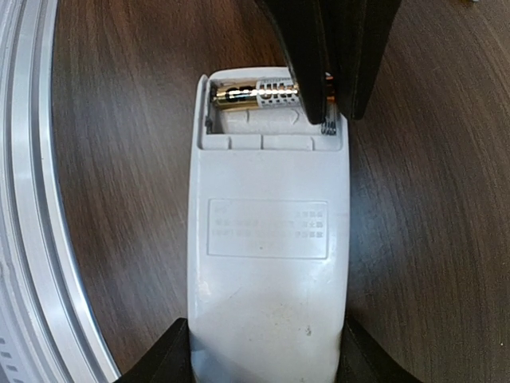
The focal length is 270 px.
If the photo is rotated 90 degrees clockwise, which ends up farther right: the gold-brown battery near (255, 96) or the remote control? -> the gold-brown battery
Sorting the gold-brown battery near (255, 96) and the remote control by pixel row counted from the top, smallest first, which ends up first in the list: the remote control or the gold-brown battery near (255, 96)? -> the gold-brown battery
